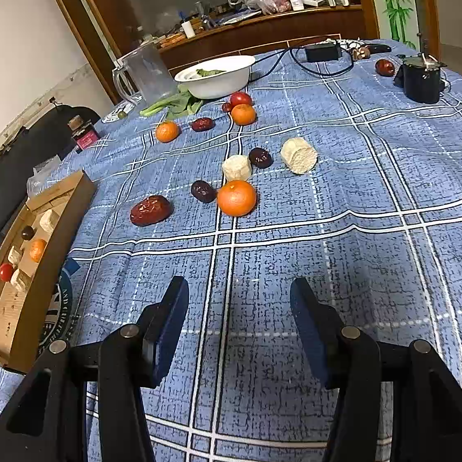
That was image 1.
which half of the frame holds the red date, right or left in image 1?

left

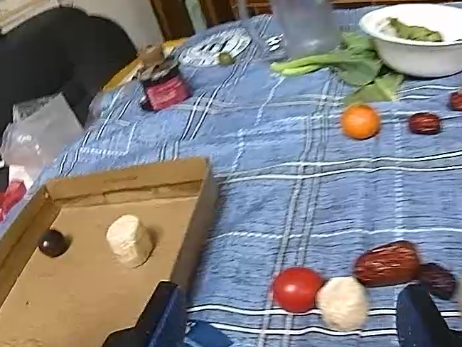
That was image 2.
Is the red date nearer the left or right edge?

right

